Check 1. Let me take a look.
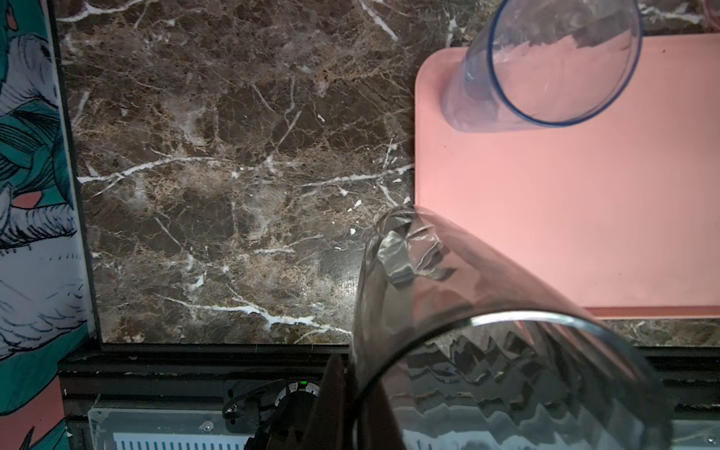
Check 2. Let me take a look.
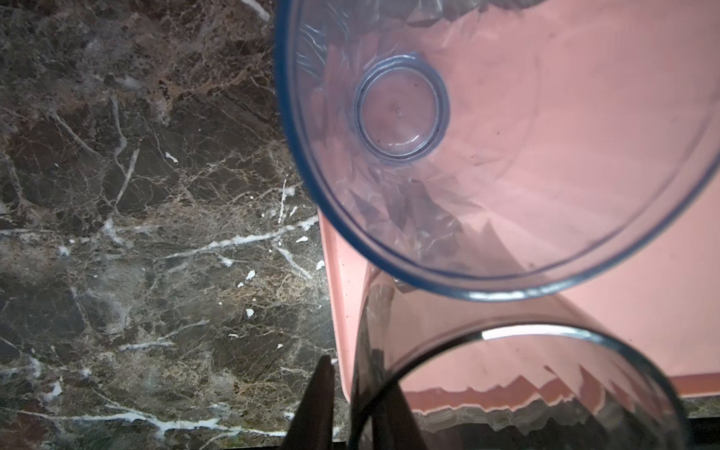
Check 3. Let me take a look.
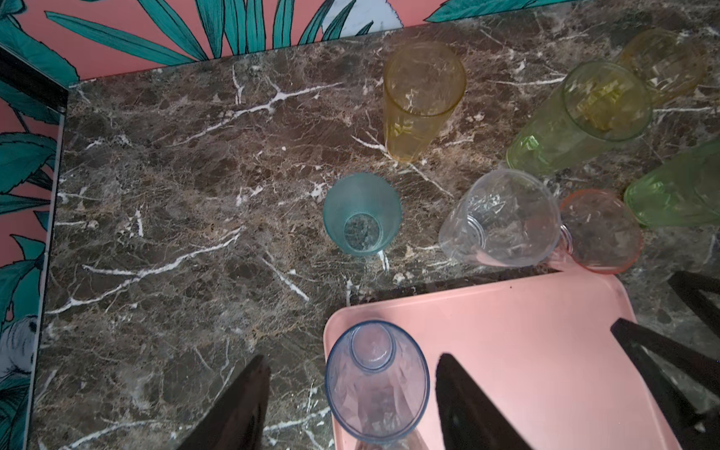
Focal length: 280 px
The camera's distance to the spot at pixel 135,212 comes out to 0.405 m.
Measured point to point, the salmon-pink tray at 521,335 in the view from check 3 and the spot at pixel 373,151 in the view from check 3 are 0.300 m apart.
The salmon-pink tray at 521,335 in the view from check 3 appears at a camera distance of 0.369 m.
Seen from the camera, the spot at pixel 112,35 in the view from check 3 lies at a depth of 0.392 m.
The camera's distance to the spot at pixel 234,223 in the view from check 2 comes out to 0.204 m.
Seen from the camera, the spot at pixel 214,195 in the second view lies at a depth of 0.198 m.
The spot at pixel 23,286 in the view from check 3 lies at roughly 0.408 m from the camera.
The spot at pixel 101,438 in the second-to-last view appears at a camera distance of 0.262 m.
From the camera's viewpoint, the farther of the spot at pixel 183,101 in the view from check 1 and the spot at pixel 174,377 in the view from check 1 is the spot at pixel 174,377 in the view from check 1.
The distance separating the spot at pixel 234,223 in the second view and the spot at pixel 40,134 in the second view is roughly 0.143 m.
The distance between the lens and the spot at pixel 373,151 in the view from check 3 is 0.419 m.
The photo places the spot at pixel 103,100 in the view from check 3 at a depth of 0.438 m.
